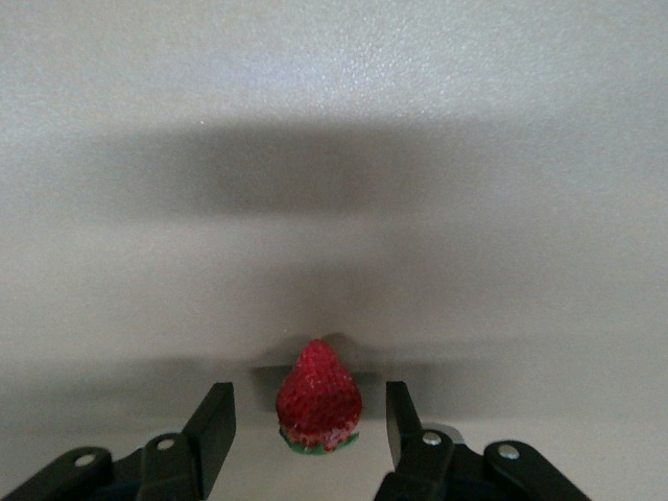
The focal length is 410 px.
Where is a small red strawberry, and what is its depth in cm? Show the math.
Pixel: (318, 401)
Opposite edges: (292, 370), (345, 444)
Apparent size = √((345 - 292)² + (444 - 370)²) = 91 px
True size ≈ 3.2 cm
Distance from the camera = focal length × true size / apparent size = 410 × 3.2 / 91 = 14.4 cm
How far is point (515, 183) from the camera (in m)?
0.130
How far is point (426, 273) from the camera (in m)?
0.141
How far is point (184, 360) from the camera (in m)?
0.157
